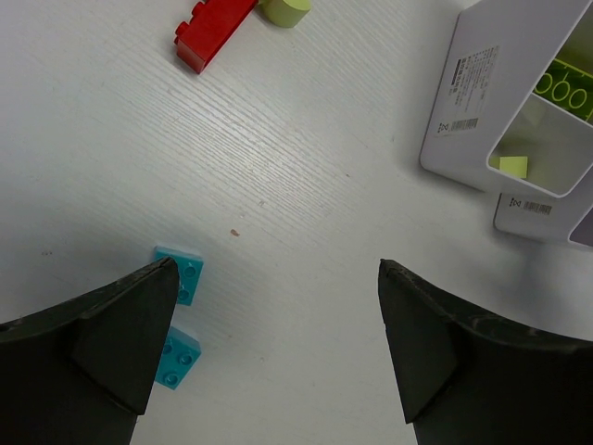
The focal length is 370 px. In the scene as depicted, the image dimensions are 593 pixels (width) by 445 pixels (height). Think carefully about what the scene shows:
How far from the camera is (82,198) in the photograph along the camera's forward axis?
0.231 meters

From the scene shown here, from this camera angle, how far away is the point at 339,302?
0.307 m

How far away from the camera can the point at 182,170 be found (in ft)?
0.821

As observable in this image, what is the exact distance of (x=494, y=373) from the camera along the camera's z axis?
6.4cm

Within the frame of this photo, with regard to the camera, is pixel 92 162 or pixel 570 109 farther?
pixel 570 109

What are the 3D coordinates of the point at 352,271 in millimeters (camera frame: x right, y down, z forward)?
(53, 38, 308)

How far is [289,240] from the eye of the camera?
284 mm

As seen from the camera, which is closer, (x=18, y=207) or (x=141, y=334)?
(x=141, y=334)

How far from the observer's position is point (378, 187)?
30.6 centimetres

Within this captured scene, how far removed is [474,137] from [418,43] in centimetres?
10.1

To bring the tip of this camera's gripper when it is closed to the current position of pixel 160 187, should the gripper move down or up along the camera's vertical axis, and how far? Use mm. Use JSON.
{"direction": "up", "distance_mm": 43}

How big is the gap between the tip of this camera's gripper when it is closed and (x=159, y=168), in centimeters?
13.8

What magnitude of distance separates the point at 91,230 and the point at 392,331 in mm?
200

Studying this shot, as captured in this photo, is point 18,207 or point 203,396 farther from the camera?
point 203,396

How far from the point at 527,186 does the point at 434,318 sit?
0.240 metres

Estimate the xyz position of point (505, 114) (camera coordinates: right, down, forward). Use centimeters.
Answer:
(14.4, -7.4, 24.1)

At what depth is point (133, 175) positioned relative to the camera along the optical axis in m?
0.240

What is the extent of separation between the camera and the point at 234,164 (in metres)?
0.262

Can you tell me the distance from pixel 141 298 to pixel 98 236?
14.8 centimetres

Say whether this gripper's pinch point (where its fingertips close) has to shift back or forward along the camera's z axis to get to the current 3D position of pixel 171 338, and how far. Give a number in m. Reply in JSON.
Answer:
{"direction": "forward", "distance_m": 0.096}

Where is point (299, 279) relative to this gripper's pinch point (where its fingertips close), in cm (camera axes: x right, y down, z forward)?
(1.3, 2.6, 14.3)

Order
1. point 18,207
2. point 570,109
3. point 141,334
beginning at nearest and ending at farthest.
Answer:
point 141,334 → point 18,207 → point 570,109

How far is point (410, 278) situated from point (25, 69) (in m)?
0.243

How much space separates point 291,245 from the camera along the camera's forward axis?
286mm

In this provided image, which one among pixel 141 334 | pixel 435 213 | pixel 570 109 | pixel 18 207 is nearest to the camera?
pixel 141 334

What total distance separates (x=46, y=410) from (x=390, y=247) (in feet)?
0.929

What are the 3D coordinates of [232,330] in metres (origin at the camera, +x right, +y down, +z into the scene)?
(-0.044, 0.080, 0.278)
